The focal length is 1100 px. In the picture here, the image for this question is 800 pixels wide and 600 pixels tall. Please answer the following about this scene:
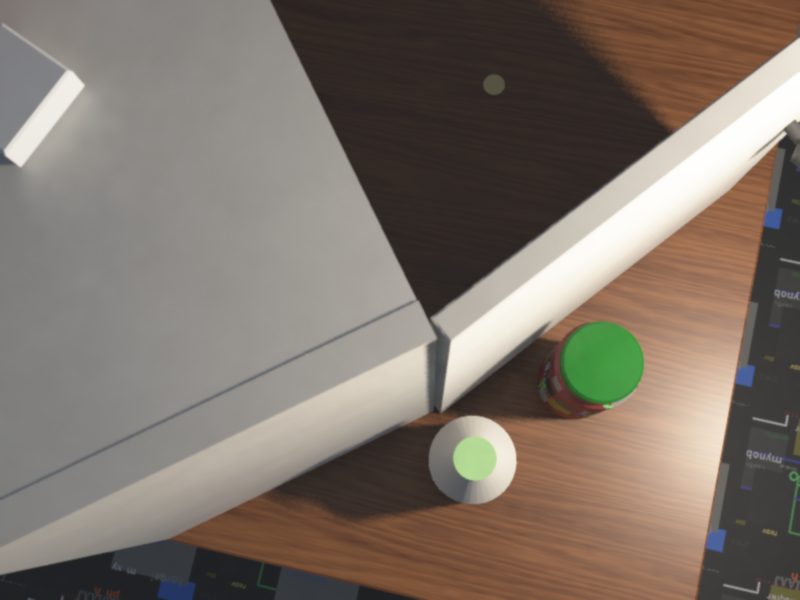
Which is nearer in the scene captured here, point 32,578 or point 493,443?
point 493,443

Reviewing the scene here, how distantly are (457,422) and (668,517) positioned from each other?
0.220 meters

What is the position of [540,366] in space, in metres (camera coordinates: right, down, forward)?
(0.117, 0.055, 0.912)

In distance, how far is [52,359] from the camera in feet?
1.512

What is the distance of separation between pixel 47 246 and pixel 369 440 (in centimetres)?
46.7

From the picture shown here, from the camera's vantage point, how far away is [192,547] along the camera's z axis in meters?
1.536

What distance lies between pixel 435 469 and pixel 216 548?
8.75 inches

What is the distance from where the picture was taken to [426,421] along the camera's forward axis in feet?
3.006

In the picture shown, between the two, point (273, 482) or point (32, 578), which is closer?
point (273, 482)

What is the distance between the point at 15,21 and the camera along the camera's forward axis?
1.595ft

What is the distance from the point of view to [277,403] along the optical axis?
0.455m

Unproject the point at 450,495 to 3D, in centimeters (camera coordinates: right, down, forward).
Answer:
(3.7, 14.2, 79.7)

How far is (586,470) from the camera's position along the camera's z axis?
906mm

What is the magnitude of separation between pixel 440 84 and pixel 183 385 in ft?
1.866

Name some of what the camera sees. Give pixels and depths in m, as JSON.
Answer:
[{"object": "bottle", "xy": [472, 460], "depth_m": 0.757}, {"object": "jar", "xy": [591, 370], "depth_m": 0.766}]

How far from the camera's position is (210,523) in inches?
35.72

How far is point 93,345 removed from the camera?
46.1 cm

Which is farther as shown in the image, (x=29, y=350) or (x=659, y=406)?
(x=659, y=406)
